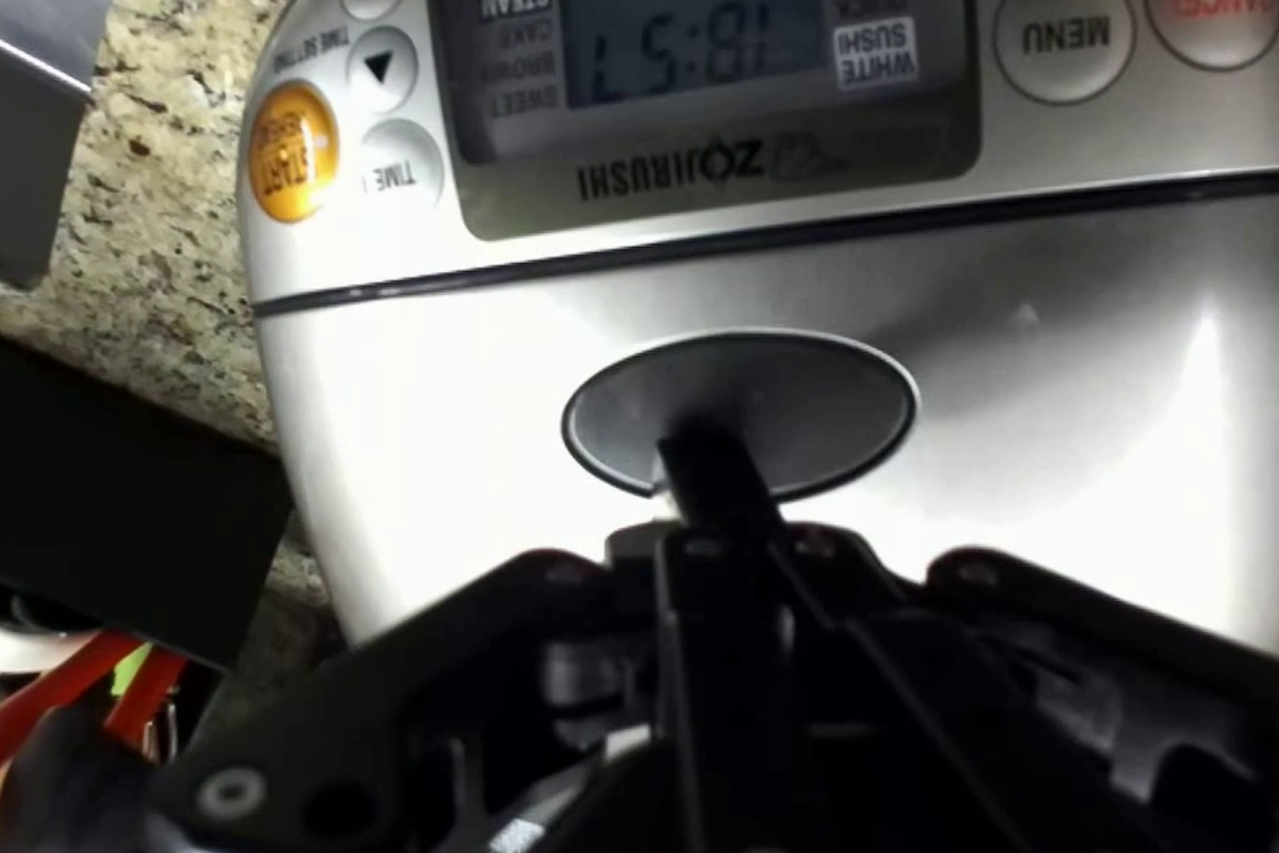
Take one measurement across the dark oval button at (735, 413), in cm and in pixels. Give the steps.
Real span ≈ 5.9 cm
Edges: (567, 407), (913, 421)
Span in the image = sqrt((913 - 567)^2 + (421 - 407)^2) = 346 px
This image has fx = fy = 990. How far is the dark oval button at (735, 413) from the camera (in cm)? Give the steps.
Distance = focal length * real span / span in the image = 990 * 5.9 / 346 = 16.9 cm
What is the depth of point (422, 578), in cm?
20.5
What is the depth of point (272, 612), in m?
0.508
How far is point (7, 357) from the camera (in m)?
0.446
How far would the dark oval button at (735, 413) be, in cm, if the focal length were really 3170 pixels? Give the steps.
Distance = focal length * real span / span in the image = 3170 * 5.9 / 346 = 54.1 cm
